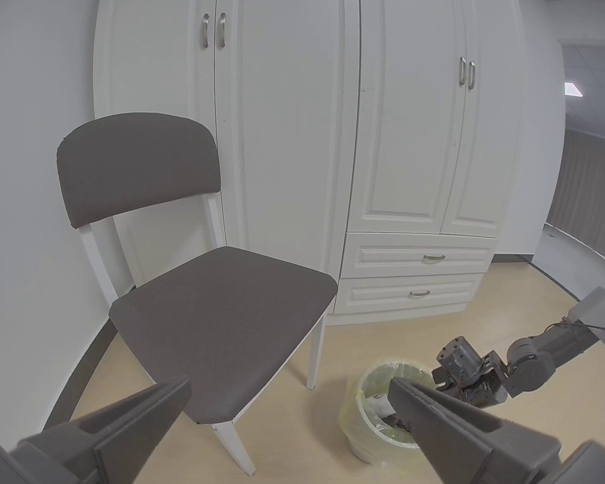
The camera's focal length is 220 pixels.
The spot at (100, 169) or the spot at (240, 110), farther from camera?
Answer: The spot at (240, 110)
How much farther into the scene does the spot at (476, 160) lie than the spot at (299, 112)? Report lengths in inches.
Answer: 4.6 inches
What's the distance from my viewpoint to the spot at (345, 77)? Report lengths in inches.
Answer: 21.7 inches
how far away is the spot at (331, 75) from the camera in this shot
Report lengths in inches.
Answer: 21.5 inches
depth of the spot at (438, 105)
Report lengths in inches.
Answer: 23.8 inches
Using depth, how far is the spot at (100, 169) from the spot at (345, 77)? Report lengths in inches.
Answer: 25.2 inches
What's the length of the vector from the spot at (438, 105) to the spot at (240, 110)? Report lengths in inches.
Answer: 24.5 inches
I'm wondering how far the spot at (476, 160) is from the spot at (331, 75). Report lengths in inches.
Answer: 24.0 inches
